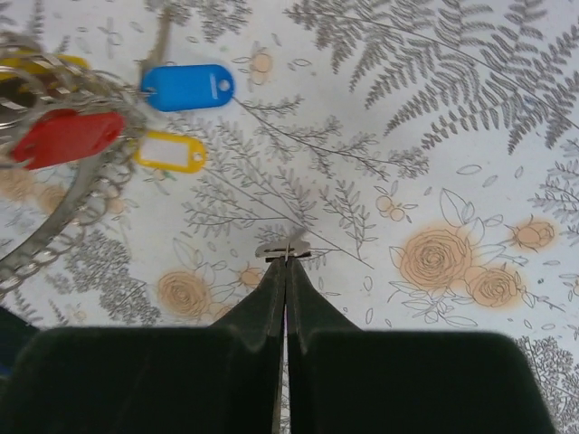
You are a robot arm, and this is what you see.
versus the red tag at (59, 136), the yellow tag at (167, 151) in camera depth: farther
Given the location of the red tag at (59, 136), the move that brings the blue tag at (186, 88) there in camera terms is 24 mm to the left, 41 mm down and 67 mm back.
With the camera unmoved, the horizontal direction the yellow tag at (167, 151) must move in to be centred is right.
